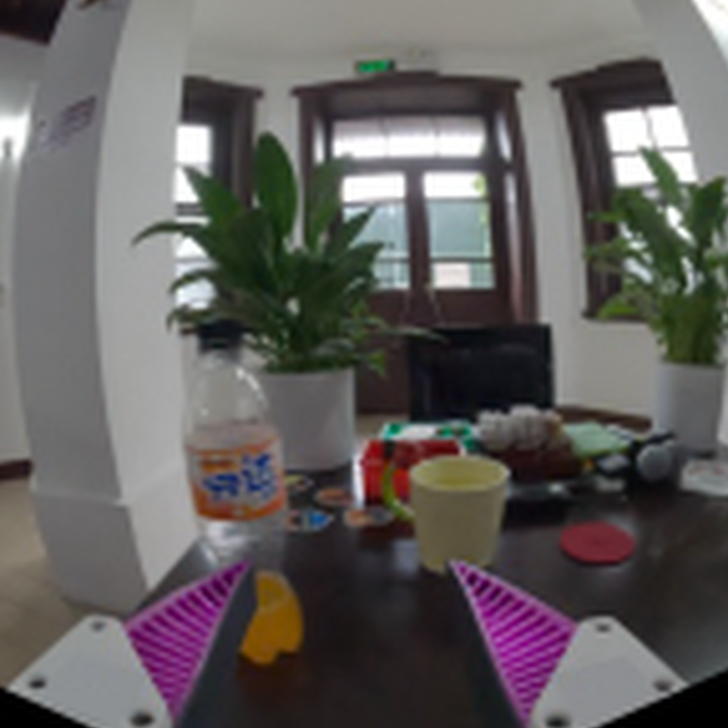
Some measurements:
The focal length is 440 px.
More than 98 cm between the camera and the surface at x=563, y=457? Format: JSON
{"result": false}
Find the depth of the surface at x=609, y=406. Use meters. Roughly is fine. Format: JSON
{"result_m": 3.16}
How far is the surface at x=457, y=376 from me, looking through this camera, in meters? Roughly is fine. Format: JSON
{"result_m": 1.15}
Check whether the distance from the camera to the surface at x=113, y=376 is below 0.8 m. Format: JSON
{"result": false}
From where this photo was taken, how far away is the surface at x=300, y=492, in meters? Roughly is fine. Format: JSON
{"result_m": 0.60}
